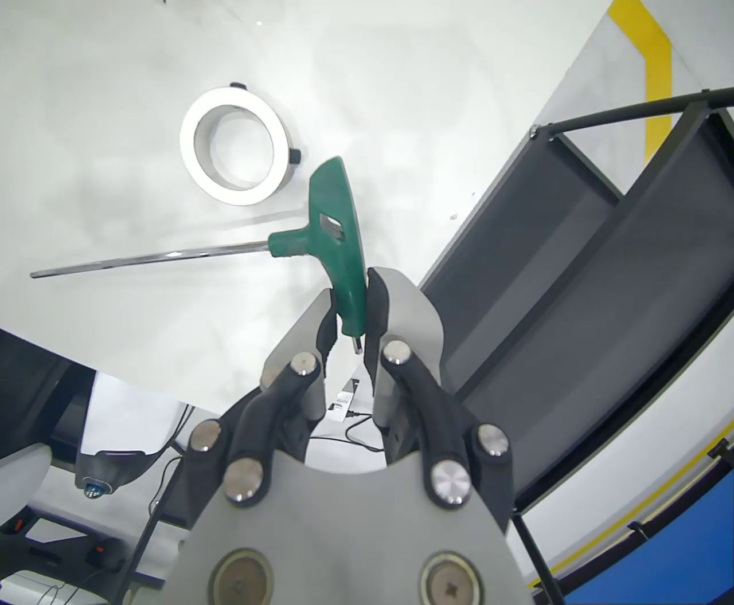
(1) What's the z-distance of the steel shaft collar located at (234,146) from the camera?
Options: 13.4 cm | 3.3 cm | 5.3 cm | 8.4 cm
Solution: 13.4 cm
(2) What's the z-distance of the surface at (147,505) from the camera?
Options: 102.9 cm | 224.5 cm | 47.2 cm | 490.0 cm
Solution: 102.9 cm
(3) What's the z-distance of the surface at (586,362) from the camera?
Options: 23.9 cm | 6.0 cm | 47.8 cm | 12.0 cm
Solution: 47.8 cm
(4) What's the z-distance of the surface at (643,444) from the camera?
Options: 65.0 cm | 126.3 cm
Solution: 126.3 cm
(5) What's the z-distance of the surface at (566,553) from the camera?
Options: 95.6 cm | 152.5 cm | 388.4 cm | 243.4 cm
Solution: 152.5 cm
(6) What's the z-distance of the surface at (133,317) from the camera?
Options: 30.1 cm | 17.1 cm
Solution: 17.1 cm
